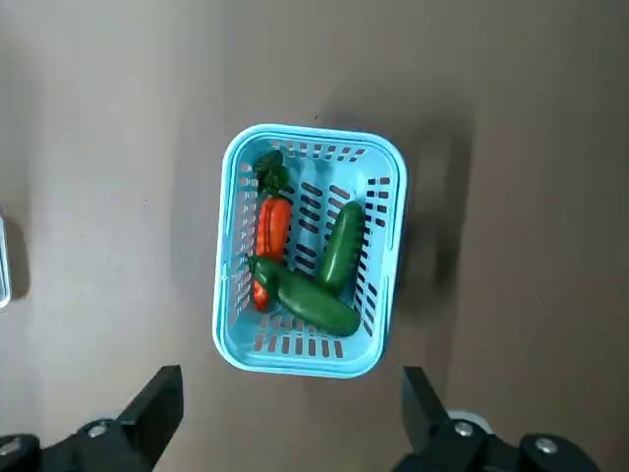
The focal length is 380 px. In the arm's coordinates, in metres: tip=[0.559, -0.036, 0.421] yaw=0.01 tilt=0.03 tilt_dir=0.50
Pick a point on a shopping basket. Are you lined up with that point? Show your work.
Shopping basket: at (304, 247)
Going straight down, the gripper lands at: (304, 245)
Error right in the picture ≈ -0.001 m
Error up in the picture ≈ -0.003 m
Picture right, in the arm's axes = (cos(yaw), sin(yaw)) = (cos(0.01), sin(0.01)) = (1.000, 0.010)
Picture up, in the arm's axes = (-sin(yaw), cos(yaw)) = (-0.010, 1.000)
Move = error right × picture right + error up × picture up = -0.001 × (1.000, 0.010) + (-0.003) × (-0.010, 1.000) = (-0.001, -0.003) m
Target = tip + move = (0.559, -0.036) + (-0.001, -0.003) = (0.558, -0.039) m
Length of the move = √((-0.001)² + (-0.003)²) = 0.003 m
Lined up (within 0.02 m)? 0.003 < 0.02, so yes
